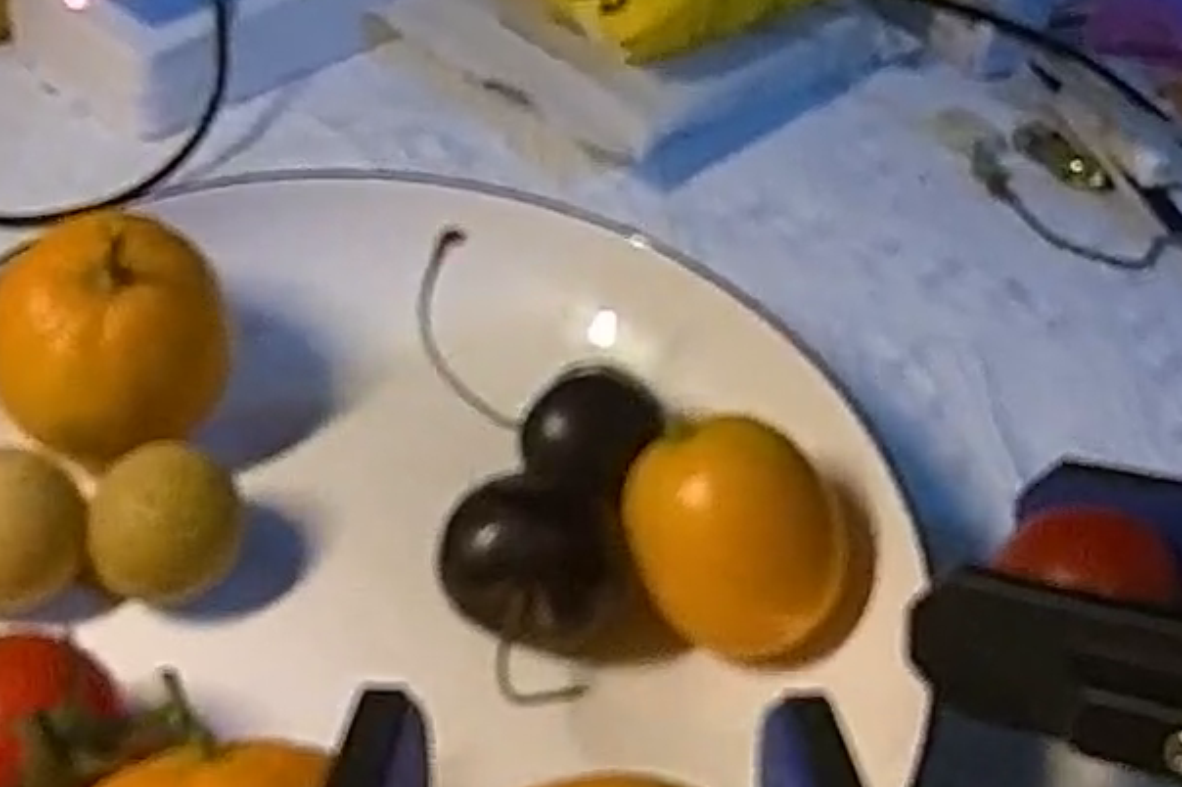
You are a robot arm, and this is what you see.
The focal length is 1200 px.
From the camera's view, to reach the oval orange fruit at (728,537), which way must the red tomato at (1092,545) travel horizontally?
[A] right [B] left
[B] left
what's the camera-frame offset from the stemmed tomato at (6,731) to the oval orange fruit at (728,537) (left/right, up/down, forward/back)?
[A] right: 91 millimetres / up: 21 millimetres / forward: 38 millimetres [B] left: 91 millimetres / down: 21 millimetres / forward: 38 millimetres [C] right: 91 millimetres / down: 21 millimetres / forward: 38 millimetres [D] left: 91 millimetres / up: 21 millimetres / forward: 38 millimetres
[A] right: 91 millimetres / up: 21 millimetres / forward: 38 millimetres
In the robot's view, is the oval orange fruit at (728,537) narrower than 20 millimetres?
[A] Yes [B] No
[B] No
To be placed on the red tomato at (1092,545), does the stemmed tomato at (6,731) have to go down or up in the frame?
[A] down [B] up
[B] up
